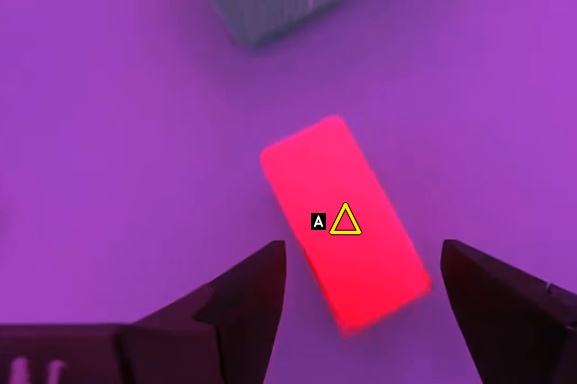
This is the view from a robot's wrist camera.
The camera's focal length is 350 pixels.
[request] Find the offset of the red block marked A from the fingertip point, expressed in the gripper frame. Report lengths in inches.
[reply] Move the gripper 0.2in left, 0.5in up and 0.1in back.
